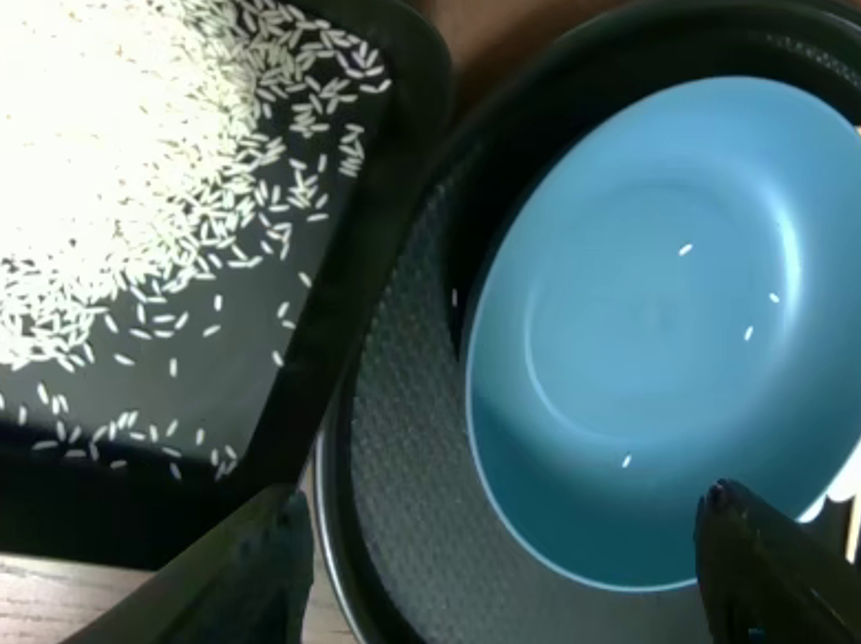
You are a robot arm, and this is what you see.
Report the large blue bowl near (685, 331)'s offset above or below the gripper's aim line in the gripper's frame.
96 mm down.

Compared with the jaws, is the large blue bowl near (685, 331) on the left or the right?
Right.

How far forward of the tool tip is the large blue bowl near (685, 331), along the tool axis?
206 mm.

